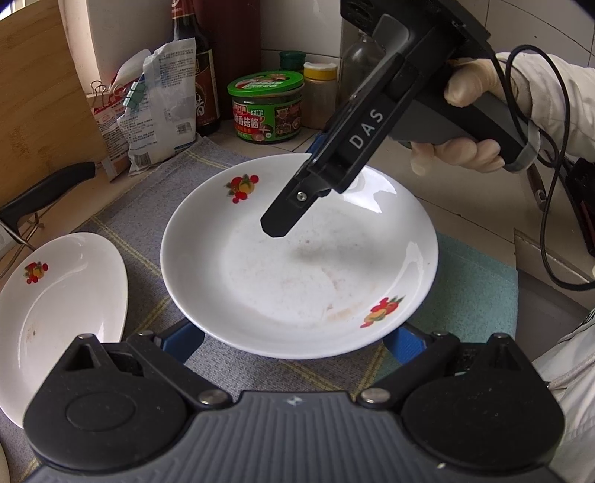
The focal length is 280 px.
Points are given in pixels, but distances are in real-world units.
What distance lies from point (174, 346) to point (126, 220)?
0.696 feet

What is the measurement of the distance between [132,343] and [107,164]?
31.3 cm

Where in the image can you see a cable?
[554, 180]

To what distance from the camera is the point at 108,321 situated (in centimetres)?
17.3

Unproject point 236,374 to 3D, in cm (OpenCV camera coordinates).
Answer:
(-3.8, 8.1, 16.4)

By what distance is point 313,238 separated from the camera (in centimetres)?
19.9

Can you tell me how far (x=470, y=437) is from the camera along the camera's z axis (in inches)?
1.48

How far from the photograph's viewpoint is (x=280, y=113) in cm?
32.1

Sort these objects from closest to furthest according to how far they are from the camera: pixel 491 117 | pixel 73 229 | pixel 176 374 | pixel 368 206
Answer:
pixel 176 374 → pixel 491 117 → pixel 368 206 → pixel 73 229

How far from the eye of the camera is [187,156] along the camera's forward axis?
0.320 meters

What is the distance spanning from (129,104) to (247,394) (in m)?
0.336

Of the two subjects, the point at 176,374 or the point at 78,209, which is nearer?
the point at 176,374

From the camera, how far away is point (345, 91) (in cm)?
35.9

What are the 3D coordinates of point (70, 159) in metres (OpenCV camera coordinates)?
(-0.249, -0.099, 0.218)

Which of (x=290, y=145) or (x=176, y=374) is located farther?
(x=290, y=145)

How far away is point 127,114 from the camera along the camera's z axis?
260mm

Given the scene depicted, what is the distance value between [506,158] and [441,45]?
0.102m

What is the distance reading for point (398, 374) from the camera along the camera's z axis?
69 millimetres
